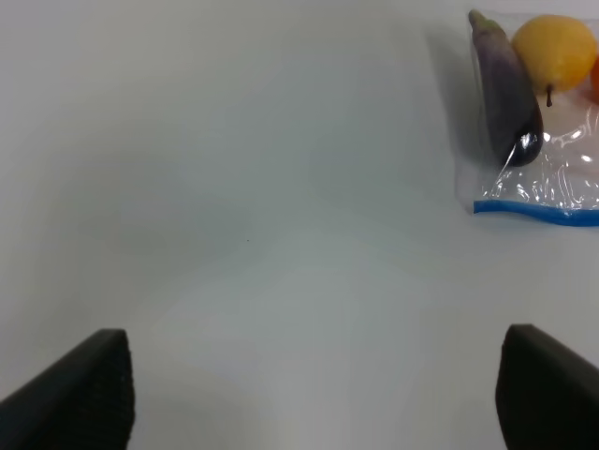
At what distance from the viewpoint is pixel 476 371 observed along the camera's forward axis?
385mm

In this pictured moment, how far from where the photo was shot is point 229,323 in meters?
0.401

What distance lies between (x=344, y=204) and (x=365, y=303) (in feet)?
0.303

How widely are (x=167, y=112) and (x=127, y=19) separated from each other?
0.156m

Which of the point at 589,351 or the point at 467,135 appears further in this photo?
the point at 467,135

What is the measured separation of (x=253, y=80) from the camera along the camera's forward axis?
1.831ft

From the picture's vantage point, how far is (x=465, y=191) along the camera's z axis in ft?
1.579

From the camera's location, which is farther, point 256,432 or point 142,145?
point 142,145

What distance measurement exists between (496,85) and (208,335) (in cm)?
30.7

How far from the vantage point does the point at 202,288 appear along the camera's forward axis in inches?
16.44

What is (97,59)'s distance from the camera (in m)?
0.572

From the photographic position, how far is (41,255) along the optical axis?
43.1 cm

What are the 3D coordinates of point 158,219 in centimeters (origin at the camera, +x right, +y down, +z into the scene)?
(-11.1, -0.2, 45.4)

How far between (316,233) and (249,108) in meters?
0.156

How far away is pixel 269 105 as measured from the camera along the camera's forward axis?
1.764ft

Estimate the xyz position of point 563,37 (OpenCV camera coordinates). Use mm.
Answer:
(226, -156, 489)

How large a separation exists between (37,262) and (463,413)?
0.319 m

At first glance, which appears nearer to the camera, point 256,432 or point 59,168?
point 256,432

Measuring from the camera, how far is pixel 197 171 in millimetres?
487

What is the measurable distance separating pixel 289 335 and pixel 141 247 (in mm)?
135

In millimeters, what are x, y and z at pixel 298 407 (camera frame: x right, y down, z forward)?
(0, 119, 366)
